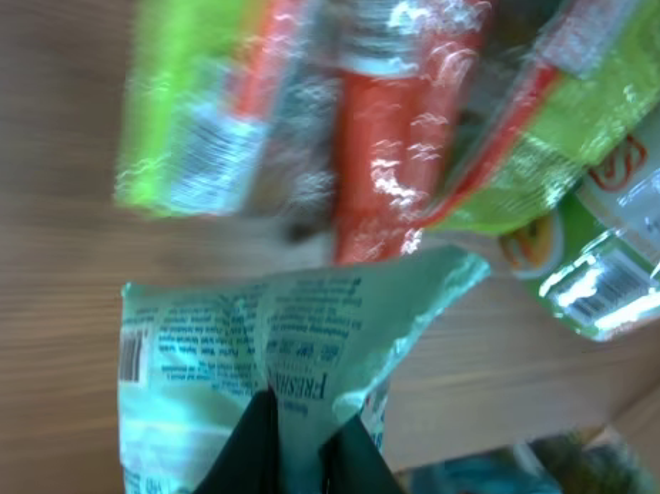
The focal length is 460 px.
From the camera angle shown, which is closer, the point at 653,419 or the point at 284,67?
the point at 284,67

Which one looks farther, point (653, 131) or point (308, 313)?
point (653, 131)

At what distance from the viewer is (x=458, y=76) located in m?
0.133

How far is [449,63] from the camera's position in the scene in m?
0.130

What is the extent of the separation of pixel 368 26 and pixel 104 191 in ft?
0.326

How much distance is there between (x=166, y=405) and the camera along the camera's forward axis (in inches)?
4.11

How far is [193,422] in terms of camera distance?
0.101 metres

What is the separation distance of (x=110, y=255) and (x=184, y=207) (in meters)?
0.048

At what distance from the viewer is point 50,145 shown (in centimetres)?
13.5

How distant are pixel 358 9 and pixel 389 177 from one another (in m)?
0.049

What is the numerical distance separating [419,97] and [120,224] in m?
0.110

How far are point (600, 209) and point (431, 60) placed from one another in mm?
93

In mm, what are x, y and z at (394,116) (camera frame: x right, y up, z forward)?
(18, 37, 133)

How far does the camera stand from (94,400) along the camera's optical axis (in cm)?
22.4

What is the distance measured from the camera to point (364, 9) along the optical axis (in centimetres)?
11.4

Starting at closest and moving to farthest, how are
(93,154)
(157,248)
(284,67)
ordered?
(284,67) < (93,154) < (157,248)

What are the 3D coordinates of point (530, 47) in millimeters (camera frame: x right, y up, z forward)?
(54, 54, 127)

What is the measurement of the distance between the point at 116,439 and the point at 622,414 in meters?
0.604

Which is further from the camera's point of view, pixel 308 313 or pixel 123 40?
pixel 123 40

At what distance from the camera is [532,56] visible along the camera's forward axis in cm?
12.8

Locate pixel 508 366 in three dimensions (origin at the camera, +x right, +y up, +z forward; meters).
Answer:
(0.140, -0.094, 0.373)

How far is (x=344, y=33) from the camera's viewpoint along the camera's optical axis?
0.385 ft

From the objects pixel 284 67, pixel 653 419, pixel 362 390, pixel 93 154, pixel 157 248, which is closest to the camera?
pixel 362 390
